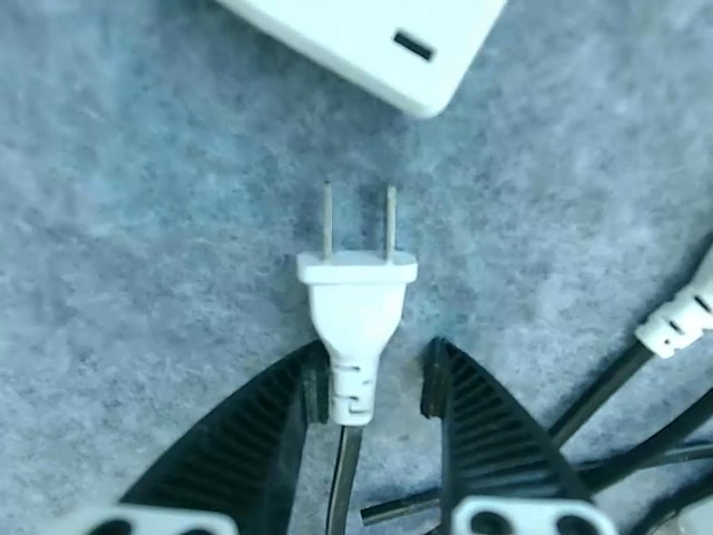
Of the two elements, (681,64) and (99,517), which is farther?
(681,64)

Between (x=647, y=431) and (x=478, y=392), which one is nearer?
(x=478, y=392)

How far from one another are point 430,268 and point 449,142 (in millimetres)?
27

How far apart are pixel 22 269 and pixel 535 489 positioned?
0.11 metres

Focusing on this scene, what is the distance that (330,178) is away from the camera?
0.10m

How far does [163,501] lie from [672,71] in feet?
0.38

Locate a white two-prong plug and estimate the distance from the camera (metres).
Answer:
(353, 307), 0.099 metres

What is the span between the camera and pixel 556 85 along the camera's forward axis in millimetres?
94

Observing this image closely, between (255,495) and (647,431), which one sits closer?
(255,495)

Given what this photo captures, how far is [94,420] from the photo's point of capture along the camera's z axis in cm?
12.6

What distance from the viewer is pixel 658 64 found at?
93 mm

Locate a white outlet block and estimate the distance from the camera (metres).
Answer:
[368, 39], 0.074 metres

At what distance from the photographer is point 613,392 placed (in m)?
0.12

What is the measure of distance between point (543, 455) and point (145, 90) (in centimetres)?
9.8

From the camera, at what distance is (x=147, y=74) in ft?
0.31

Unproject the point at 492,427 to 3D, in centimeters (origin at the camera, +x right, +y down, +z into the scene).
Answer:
(2.3, 2.9, 9.2)

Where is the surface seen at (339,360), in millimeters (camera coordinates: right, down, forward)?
(-6, 19, 105)

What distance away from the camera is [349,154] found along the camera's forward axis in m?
0.10

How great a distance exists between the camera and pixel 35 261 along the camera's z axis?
0.358 feet
